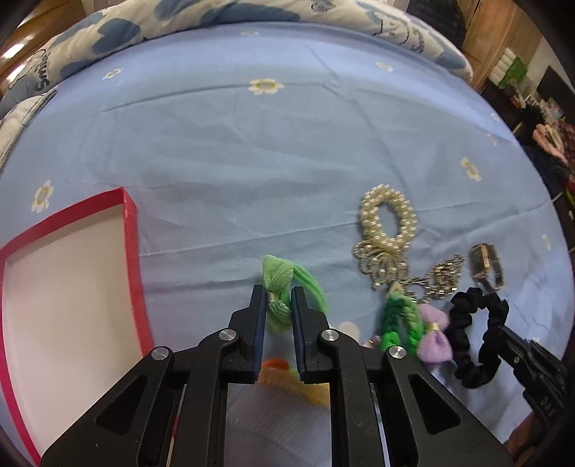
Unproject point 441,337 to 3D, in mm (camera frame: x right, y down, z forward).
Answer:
(102, 67, 108)

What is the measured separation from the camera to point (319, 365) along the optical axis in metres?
0.065

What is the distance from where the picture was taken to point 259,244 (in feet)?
0.503

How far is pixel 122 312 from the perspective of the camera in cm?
11.4

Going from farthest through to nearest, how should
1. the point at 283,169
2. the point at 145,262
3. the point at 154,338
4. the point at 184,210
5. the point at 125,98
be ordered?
the point at 125,98
the point at 283,169
the point at 184,210
the point at 145,262
the point at 154,338

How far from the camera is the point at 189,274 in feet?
0.450

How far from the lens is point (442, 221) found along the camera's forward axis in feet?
0.618

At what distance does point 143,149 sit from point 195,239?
0.122 metres

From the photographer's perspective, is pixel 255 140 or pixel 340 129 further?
pixel 340 129

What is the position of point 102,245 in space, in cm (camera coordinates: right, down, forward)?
(-14.7, 0.9, 13.1)

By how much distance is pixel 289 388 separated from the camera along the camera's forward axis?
106mm

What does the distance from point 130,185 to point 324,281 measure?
0.182 m

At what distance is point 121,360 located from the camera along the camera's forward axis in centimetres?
9.8

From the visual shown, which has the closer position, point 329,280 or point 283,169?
point 329,280

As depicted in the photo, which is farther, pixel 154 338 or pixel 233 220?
pixel 233 220

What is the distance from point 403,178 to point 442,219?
0.197 ft

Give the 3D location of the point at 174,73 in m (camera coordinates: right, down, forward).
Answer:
(-0.172, -0.251, 0.247)

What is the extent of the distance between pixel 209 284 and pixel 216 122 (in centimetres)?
16.5

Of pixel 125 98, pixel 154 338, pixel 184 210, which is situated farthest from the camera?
pixel 125 98

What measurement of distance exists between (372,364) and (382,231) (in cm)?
12.0

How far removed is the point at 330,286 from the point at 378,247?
49 mm

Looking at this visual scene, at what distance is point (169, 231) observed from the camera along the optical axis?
14.8 centimetres

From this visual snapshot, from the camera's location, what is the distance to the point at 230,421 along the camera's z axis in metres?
0.095
